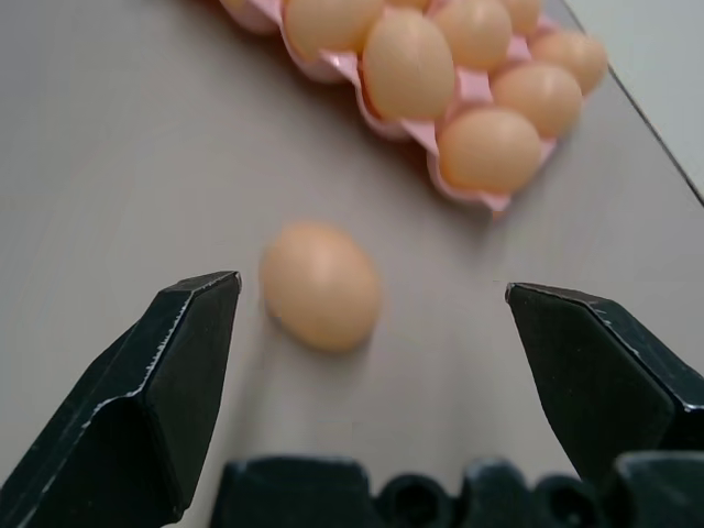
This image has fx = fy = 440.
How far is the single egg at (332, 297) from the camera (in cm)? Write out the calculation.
Physical size: about 4.5 cm
Edge pixels: (275, 240), (370, 335)
Size in the image = sqrt((370 - 275)^2 + (335 - 240)^2) = 134 px
Depth = focal length * physical size / size in the image = 440 * 4.5 / 134 = 14.8 cm
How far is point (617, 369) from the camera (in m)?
0.066
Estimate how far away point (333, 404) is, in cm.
14.7
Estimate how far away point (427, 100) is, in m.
0.181
